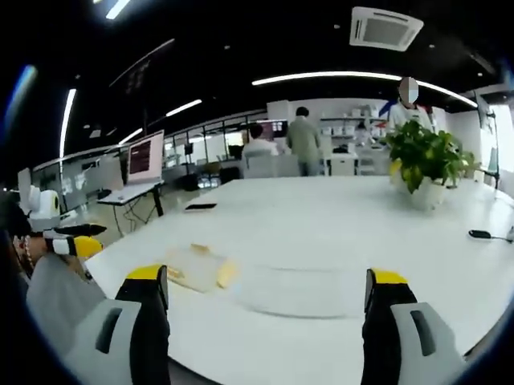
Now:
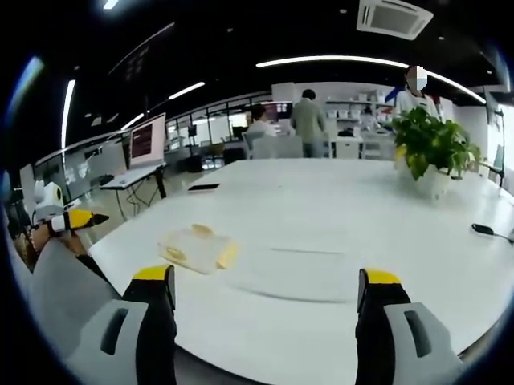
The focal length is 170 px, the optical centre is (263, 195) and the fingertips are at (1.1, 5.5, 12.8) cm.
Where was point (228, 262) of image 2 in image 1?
[227, 281]
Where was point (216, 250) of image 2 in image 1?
[214, 268]
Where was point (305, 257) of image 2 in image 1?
[304, 274]
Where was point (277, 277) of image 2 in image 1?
[277, 295]
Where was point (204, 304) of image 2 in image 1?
[203, 322]
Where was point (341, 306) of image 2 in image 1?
[343, 322]
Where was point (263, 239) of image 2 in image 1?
[261, 257]
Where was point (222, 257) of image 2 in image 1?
[220, 275]
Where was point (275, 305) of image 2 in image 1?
[276, 323]
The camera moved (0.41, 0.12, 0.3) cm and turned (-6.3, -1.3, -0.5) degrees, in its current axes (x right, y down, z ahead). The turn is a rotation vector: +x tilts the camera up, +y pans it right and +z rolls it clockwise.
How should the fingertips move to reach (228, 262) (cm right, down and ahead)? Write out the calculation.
In image 1: (227, 281)
Lens distortion: too large to triangulate
Estimated depth ≈ 29.9 cm
Right of the camera ≈ -6.5 cm
Down from the camera ≈ 12.8 cm
From the fingertips = (right, down, depth) − fingertips = (-6.5, 12.8, 29.9) − (1.1, 5.5, 12.8) = (-7.6, 7.3, 17.1) cm
If I closed now, would that point be between the fingertips? no
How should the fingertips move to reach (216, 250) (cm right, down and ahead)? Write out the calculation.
In image 1: (214, 268)
Lens distortion: small
Without the rotation = (214, 268) rotated by (6.3, 1.3, 0.5) degrees = (219, 246)
Parallax in y = 246 − 250 = -4 px, too small to triangulate
Estimated depth ≈ 33.2 cm
Right of the camera ≈ -9.7 cm
Down from the camera ≈ 11.6 cm
From the fingertips = (right, down, depth) − fingertips = (-9.7, 11.6, 33.2) − (1.1, 5.5, 12.8) = (-10.8, 6.1, 20.4) cm
If I closed now, would that point be between the fingertips? no
